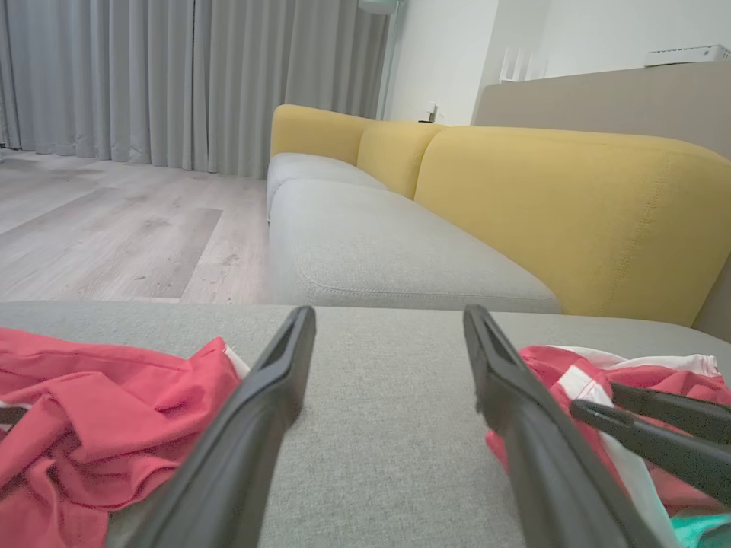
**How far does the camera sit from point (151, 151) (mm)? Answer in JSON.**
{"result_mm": 3296}

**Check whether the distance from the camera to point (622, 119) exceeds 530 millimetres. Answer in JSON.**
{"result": true}

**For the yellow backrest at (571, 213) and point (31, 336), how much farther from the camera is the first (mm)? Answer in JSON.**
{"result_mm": 576}

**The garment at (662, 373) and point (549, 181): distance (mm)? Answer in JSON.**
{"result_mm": 681}

